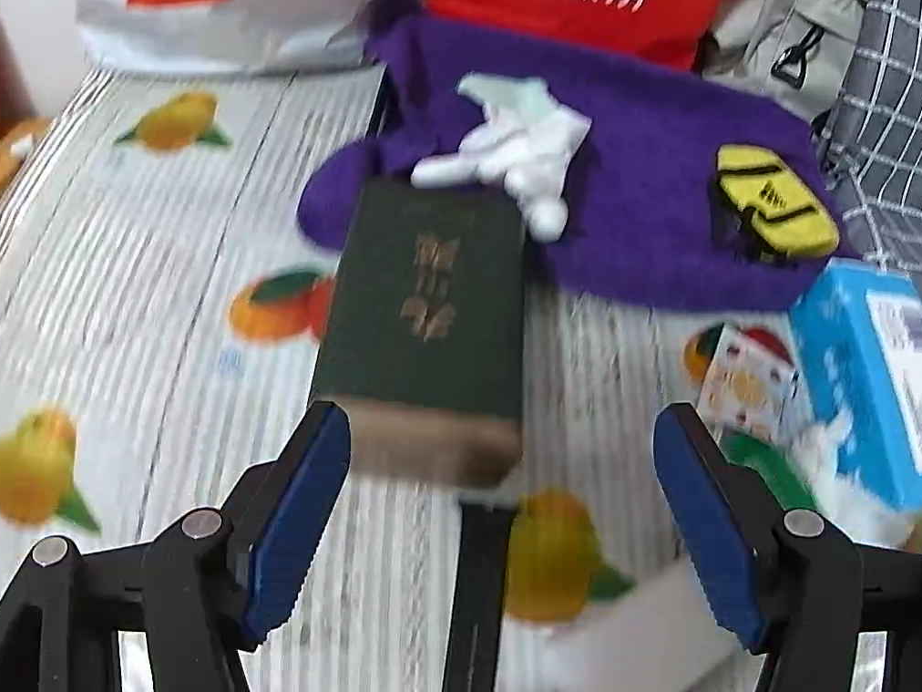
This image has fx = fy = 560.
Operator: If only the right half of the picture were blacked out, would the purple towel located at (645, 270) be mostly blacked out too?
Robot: Yes.
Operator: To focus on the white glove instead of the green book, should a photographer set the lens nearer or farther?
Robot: Farther.
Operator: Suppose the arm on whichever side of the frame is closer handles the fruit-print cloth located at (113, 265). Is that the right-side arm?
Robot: No.
